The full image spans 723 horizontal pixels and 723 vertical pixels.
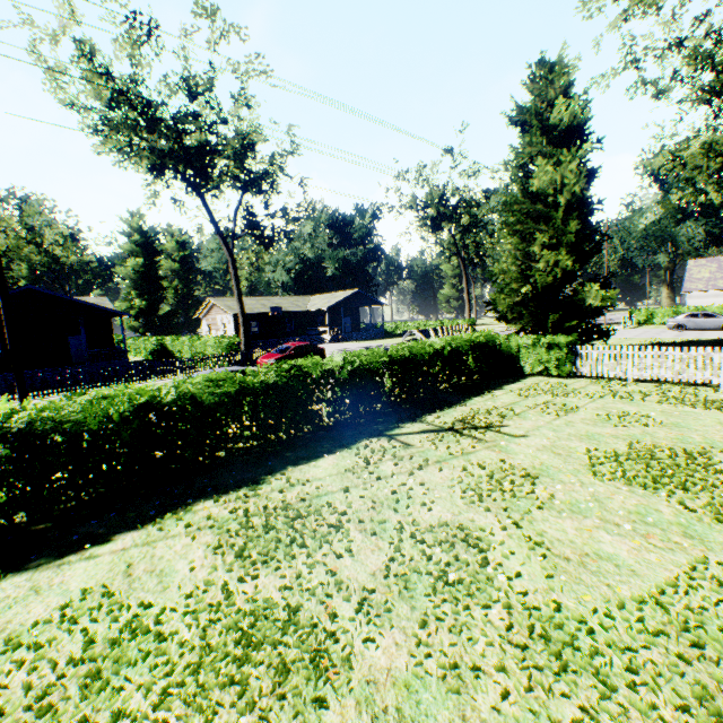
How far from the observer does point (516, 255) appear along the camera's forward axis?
72.5 feet

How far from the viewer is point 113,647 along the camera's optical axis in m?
3.67

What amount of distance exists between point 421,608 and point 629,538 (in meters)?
3.09

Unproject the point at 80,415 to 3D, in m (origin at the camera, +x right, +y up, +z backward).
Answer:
(-4.88, -0.93, -6.29)

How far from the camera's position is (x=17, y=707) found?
10.3 ft

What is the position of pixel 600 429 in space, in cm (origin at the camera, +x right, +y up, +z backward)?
(592, -169, -895)

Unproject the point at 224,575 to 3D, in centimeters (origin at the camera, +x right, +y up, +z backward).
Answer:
(-177, -276, -466)

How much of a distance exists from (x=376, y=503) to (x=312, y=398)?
405 centimetres

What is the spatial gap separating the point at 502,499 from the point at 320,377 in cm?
542

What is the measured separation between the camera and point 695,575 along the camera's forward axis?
4.12 metres

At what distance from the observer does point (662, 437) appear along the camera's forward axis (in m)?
8.19

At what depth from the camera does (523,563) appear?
447 centimetres

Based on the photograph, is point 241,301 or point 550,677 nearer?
point 550,677

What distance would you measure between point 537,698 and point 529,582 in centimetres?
136

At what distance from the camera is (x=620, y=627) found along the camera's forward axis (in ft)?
11.6

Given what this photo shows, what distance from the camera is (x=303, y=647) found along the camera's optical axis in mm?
3506

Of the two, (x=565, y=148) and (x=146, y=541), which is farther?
(x=565, y=148)

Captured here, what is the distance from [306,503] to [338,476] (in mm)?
1126

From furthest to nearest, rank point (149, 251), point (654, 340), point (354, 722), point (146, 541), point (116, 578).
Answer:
point (149, 251) > point (654, 340) > point (146, 541) > point (116, 578) > point (354, 722)

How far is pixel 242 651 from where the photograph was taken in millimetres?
3562

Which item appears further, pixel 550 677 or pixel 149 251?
pixel 149 251

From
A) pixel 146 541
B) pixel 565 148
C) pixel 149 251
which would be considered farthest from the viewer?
pixel 149 251

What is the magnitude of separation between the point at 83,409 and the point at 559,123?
24518 millimetres
